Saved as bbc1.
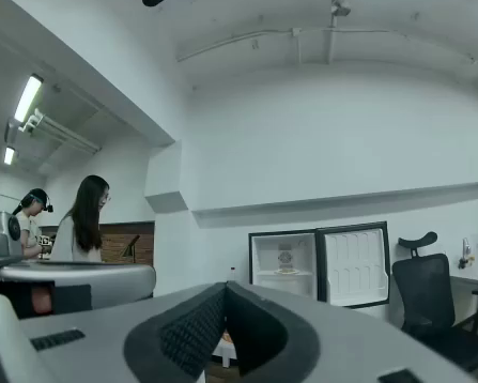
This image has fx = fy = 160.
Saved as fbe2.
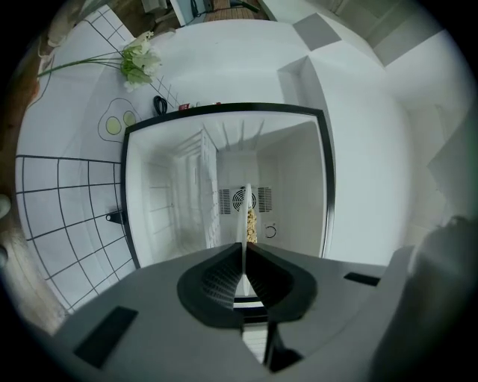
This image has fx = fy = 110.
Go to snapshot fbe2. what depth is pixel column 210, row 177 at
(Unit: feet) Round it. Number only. 1
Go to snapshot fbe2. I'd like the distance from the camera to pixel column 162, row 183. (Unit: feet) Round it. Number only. 1
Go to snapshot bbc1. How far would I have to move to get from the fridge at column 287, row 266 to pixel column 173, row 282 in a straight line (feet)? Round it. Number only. 3
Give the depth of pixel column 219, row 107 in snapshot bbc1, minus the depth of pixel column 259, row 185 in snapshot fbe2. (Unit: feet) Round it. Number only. 4
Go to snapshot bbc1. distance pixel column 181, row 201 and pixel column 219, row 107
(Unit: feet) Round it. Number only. 3
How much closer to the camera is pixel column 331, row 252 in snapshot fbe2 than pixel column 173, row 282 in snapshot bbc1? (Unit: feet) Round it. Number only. 2
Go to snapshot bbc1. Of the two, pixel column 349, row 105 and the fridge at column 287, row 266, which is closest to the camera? fridge at column 287, row 266
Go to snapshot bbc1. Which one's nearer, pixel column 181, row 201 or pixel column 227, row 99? pixel column 181, row 201
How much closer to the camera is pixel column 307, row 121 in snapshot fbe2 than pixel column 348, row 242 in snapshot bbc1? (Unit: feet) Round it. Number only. 2
